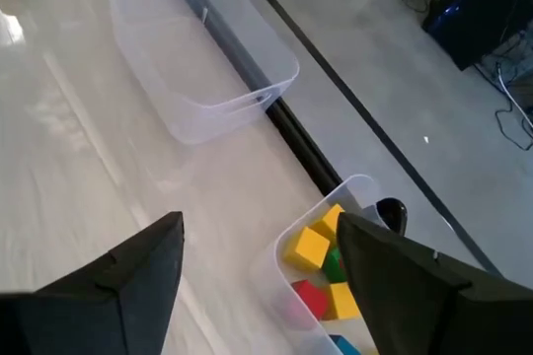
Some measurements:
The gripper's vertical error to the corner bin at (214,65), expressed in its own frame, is 0.045 metres up.
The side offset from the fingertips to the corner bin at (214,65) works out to 0.030 metres to the left.
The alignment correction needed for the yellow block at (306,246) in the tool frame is 0.061 metres to the right and 0.110 metres down.
